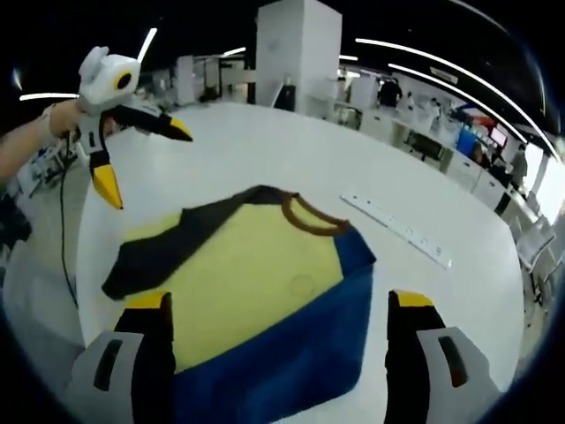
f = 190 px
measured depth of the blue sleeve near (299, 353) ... 0.16 m
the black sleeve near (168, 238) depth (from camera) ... 0.28 m
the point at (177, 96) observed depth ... 4.64 m
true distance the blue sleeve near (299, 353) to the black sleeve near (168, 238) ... 0.26 m
